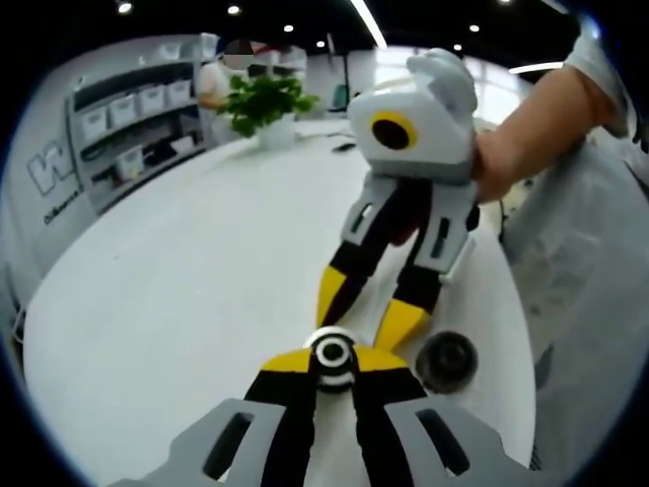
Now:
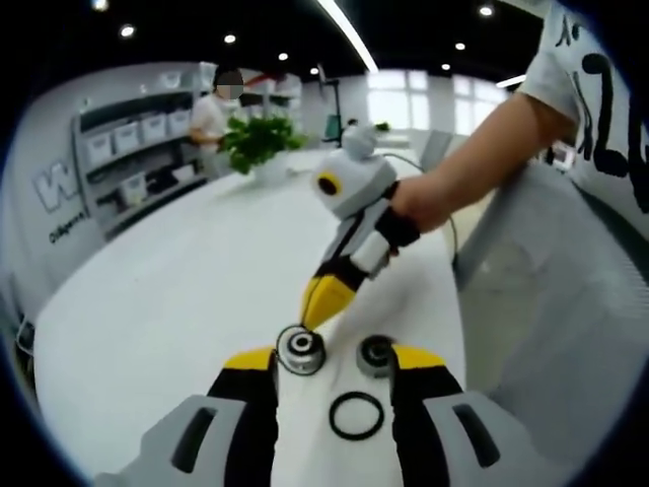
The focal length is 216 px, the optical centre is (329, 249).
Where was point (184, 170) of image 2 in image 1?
[182, 142]
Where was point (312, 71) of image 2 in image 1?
[319, 44]
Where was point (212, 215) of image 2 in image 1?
[210, 181]
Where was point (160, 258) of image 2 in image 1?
[148, 231]
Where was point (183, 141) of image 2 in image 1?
[182, 112]
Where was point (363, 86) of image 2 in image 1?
[371, 61]
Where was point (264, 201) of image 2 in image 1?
[269, 165]
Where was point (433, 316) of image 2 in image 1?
[494, 309]
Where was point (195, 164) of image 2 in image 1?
[194, 136]
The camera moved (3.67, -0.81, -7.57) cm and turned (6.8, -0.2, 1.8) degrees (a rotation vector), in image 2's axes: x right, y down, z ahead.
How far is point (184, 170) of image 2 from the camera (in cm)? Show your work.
Match in image 1: (182, 142)
Lens distortion: too large to triangulate
Estimated depth ≈ 198.8 cm
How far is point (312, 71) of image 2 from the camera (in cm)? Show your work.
Match in image 1: (319, 44)
Lens distortion: too large to triangulate
Estimated depth ≈ 371.8 cm
